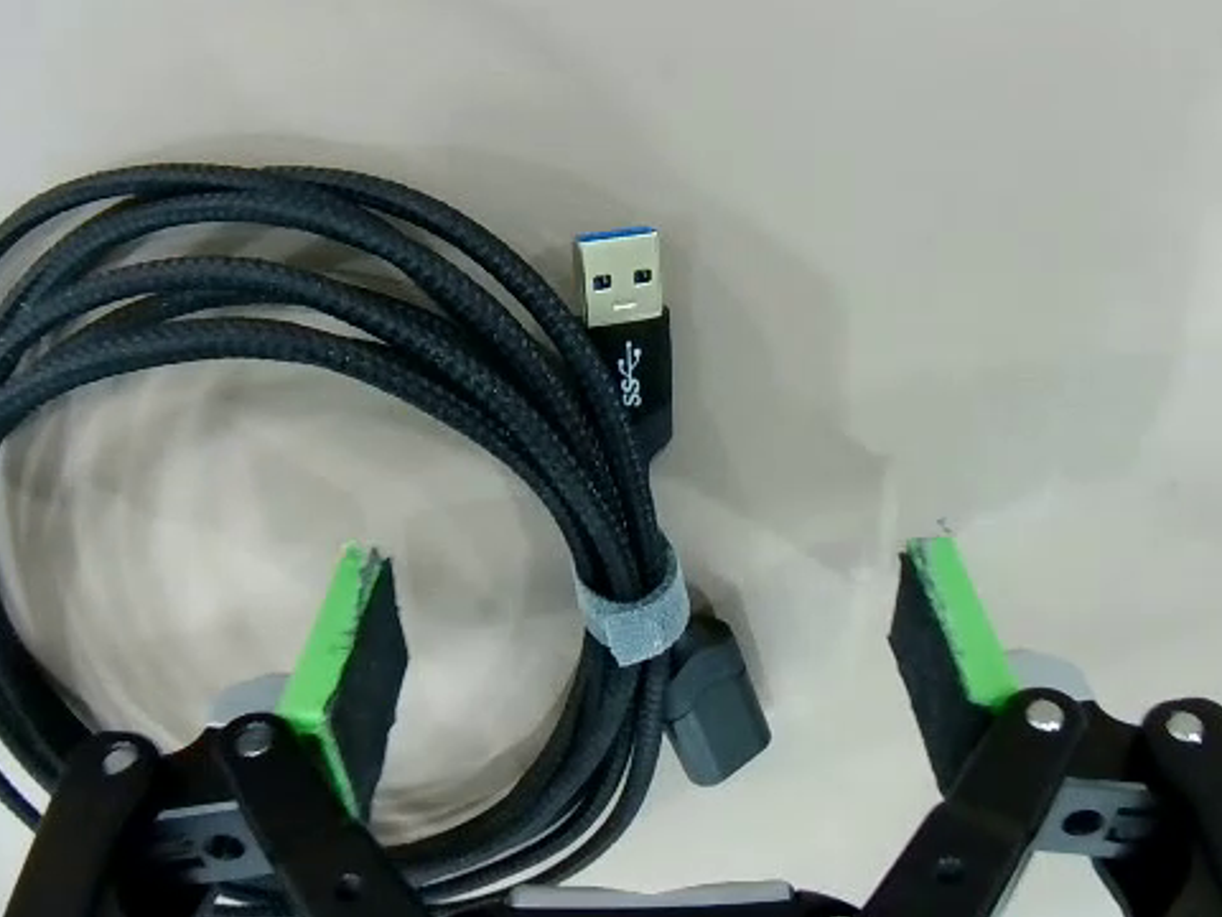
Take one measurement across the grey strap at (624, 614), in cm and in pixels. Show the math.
Physical size ~ 1.6 cm
Edges: (590, 629), (686, 589)
Size in the image = sqrt((686 - 590)**2 + (629 - 589)**2) = 104 px
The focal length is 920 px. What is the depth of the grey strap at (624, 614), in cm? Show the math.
Distance from the camera = focal length * physical size / size in the image = 920 * 1.6 / 104 = 14.2 cm
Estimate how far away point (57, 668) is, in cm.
15.7
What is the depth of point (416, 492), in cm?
14.6
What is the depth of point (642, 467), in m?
0.132
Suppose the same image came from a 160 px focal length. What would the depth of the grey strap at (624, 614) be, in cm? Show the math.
Distance from the camera = focal length * physical size / size in the image = 160 * 1.6 / 104 = 2.5 cm
